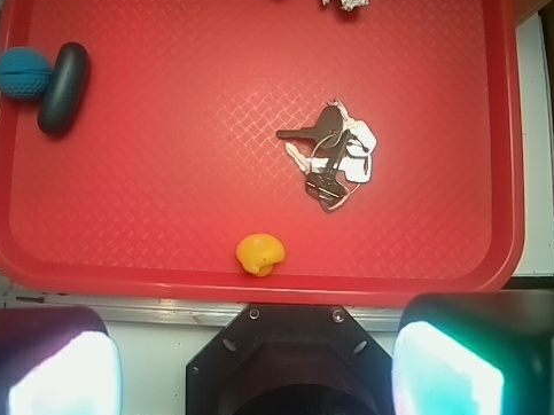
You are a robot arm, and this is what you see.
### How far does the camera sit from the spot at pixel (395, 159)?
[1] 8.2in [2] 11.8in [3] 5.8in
2

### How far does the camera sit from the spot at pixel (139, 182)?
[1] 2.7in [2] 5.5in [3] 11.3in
3

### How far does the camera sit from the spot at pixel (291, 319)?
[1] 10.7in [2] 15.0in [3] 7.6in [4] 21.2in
1

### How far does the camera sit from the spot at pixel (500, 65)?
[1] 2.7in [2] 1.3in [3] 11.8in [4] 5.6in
3

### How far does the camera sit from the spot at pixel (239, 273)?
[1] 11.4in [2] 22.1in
1

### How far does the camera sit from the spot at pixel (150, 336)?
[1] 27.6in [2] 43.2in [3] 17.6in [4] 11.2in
4

